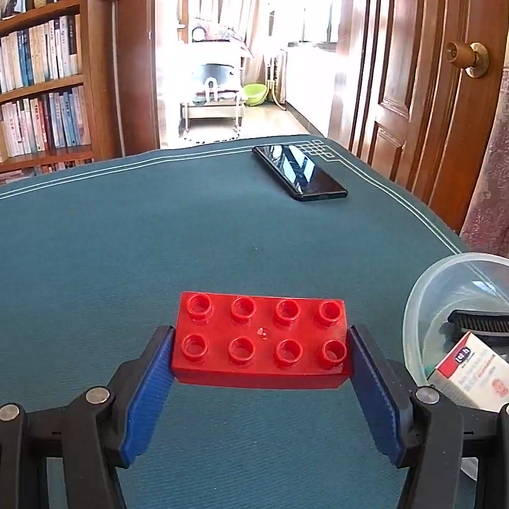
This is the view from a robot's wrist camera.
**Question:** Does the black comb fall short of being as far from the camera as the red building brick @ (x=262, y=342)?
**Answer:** no

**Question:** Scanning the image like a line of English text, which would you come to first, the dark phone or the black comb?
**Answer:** the dark phone

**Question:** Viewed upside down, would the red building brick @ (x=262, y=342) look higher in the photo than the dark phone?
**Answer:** yes

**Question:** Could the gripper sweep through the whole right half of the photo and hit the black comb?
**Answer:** yes

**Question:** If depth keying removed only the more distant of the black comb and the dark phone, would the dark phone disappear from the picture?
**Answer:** yes

